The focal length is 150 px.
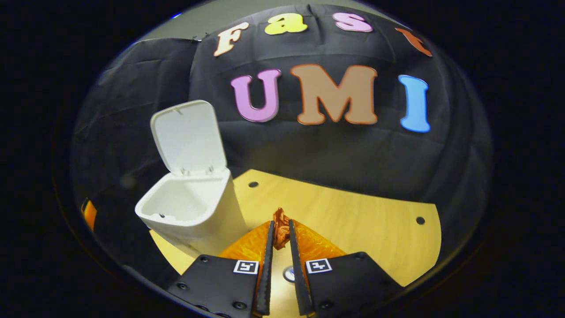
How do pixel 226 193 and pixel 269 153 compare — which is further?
pixel 269 153

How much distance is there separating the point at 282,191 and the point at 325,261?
653 mm

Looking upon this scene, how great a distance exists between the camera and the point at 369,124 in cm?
51.2

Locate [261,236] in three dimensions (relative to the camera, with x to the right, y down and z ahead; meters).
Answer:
(-0.013, 0.061, 0.114)

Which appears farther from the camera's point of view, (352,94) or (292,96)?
(292,96)

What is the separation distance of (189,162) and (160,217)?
0.623 feet

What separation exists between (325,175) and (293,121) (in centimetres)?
35.2

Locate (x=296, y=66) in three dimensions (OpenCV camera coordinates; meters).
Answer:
(0.088, -0.549, 0.491)

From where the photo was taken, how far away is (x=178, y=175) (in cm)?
32.6

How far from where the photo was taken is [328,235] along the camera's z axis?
1.472ft

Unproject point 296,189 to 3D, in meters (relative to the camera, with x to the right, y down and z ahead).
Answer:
(0.098, 0.093, 0.721)

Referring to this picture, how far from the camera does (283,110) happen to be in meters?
0.640

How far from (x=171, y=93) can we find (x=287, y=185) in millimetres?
1122

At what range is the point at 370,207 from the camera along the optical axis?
54.0 centimetres

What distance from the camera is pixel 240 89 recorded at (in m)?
0.650

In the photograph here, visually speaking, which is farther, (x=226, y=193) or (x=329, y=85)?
(x=329, y=85)

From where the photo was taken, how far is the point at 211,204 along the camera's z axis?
0.207m

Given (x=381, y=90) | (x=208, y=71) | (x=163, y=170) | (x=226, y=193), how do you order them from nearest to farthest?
(x=226, y=193) → (x=381, y=90) → (x=208, y=71) → (x=163, y=170)

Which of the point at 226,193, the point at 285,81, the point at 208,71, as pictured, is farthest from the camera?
the point at 208,71

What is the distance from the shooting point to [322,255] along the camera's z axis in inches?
3.17

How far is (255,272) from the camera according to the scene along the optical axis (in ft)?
0.198

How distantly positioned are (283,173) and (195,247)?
0.684 metres

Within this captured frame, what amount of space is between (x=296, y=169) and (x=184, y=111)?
646mm
